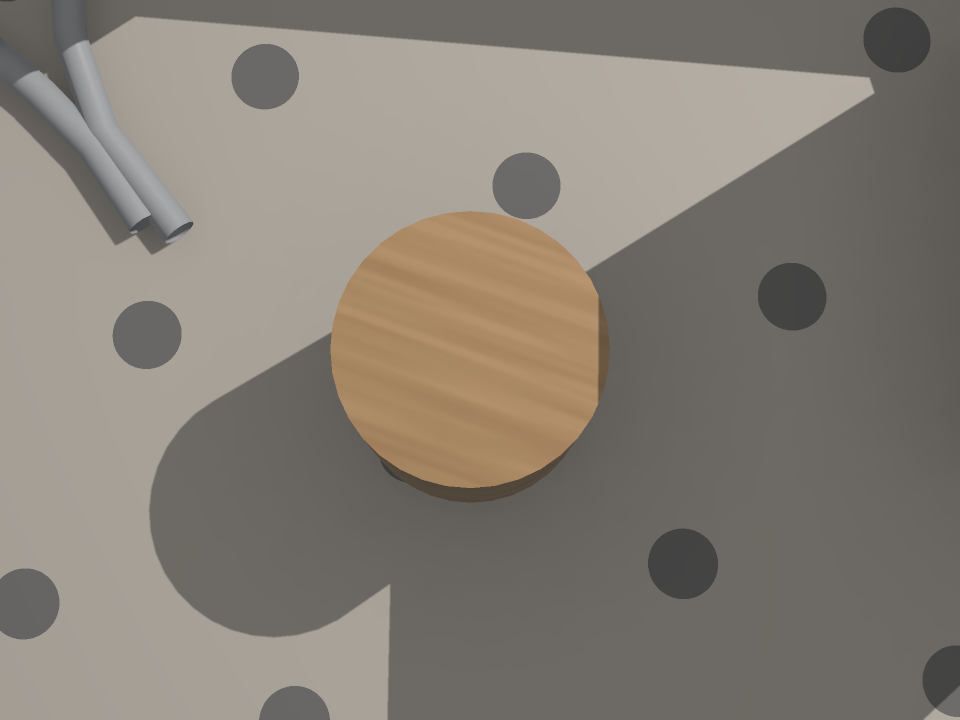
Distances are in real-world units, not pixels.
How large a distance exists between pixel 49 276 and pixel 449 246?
96 millimetres

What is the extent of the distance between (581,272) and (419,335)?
2.9 cm

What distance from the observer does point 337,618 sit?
324mm

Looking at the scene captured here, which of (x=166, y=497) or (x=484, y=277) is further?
(x=166, y=497)

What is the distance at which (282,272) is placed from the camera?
1.090ft

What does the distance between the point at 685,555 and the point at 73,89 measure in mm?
150

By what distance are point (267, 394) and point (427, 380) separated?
0.06 m

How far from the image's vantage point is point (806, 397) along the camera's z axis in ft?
1.08

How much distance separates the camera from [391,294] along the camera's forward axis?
27.8cm

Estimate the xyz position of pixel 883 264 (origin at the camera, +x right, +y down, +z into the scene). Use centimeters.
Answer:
(7.9, -1.9, 33.3)

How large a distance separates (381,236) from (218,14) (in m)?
0.06

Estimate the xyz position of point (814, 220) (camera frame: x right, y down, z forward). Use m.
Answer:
(0.066, -0.028, 0.334)

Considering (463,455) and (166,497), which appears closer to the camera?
(463,455)

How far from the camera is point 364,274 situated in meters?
0.28

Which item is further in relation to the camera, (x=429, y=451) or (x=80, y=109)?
(x=80, y=109)

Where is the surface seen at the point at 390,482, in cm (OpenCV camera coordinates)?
(-1.7, 2.4, 32.7)

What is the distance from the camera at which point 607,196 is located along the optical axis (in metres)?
0.33

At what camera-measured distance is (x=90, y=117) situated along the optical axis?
0.33 m

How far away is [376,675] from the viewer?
322 mm

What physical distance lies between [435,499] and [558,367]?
6.0cm

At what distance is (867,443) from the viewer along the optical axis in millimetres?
328
